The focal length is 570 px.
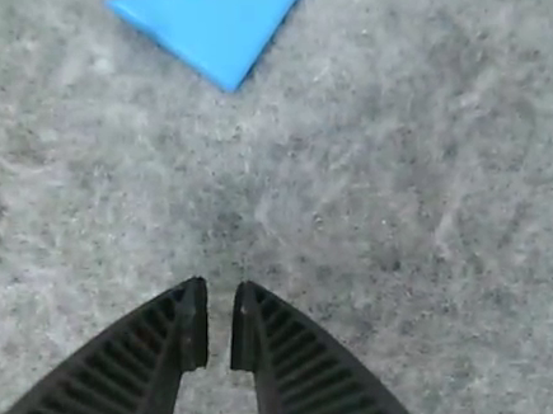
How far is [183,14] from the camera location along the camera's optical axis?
0.420ft

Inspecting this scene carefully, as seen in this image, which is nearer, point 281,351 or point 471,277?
point 281,351

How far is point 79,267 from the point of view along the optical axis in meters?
0.135

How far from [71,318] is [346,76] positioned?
3.47 inches

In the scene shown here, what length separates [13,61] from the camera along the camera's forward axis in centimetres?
13.0

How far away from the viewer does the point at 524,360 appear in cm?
15.3

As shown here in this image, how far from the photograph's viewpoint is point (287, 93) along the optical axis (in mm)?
139

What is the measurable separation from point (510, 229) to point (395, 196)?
0.104 ft

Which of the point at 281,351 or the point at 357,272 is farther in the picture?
the point at 357,272

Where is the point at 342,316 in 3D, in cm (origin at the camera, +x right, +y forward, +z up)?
(1.7, 14.4, -2.8)

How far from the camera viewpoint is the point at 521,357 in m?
0.152

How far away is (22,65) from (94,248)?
0.149 ft

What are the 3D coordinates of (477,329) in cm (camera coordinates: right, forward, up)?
(5.2, 15.0, -3.2)

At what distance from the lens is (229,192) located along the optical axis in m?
0.138

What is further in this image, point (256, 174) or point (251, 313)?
point (256, 174)

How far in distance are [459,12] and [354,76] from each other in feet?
0.101

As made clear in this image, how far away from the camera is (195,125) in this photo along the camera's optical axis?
0.136m

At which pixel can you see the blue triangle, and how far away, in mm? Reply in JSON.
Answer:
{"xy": [218, 17], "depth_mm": 129}
